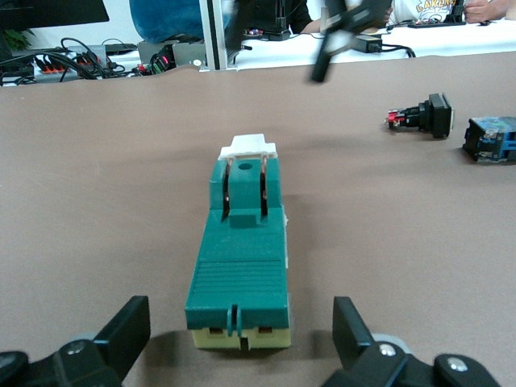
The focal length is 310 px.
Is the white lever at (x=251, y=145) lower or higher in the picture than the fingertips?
Higher.
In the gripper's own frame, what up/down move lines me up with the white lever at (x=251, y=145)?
9.3 centimeters up.
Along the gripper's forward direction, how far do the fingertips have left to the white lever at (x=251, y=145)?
5.8 centimeters forward.
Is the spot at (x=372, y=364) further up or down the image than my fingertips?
Down.
